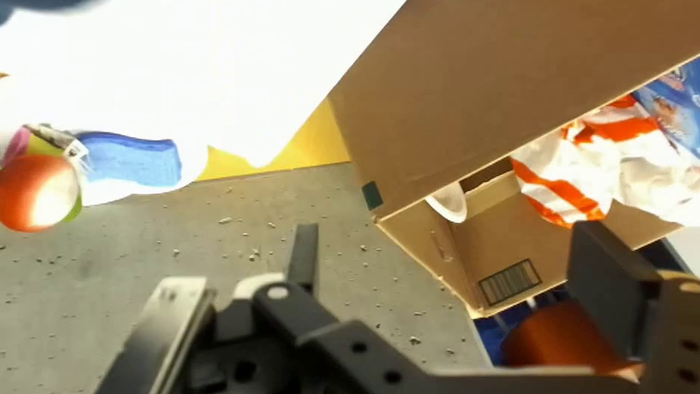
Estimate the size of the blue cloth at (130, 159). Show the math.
Actual size ~ 10.7 cm
Edges: (87, 156), (180, 164)
Size in the image = sqrt((180 - 87)**2 + (164 - 156)**2) = 93 px
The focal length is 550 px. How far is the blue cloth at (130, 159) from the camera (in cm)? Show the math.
Distance = focal length * actual size / size in the image = 550 * 10.7 / 93 = 63.3 cm
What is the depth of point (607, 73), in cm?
43.4
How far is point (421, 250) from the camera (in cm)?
59.3
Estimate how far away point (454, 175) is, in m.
0.456
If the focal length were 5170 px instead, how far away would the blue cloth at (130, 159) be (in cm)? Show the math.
Distance = focal length * actual size / size in the image = 5170 * 10.7 / 93 = 594.8 cm
